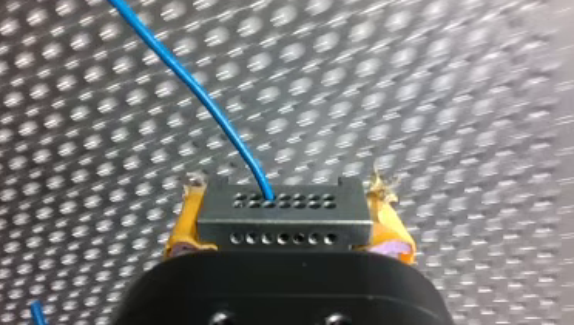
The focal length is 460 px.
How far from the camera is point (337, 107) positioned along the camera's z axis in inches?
11.01

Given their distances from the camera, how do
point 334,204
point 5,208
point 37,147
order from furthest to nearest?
point 5,208 > point 37,147 > point 334,204

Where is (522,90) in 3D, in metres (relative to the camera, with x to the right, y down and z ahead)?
(0.133, -0.041, 0.265)

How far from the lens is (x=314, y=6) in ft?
0.85

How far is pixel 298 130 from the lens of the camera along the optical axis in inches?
11.33

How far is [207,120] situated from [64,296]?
195 millimetres

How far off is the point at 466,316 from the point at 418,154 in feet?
0.44

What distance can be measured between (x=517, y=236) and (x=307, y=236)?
0.24 m

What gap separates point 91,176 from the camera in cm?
31.5

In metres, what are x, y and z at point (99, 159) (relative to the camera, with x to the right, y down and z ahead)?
(-0.126, -0.002, 0.310)

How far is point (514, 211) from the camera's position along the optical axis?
0.30 meters

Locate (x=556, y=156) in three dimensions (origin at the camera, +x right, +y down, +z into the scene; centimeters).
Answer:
(16.1, -0.4, 27.9)

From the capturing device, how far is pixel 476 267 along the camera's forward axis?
1.034 feet

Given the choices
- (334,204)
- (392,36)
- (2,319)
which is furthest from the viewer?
(2,319)

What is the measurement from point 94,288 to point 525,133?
0.32 metres

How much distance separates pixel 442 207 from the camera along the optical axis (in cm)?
29.9

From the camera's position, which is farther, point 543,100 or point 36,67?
point 36,67

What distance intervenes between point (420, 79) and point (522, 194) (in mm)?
101

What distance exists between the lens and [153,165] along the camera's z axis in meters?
0.31

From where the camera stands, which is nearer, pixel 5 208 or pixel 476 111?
pixel 476 111

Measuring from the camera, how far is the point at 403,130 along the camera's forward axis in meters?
0.28

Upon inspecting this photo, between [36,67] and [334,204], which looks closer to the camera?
[334,204]
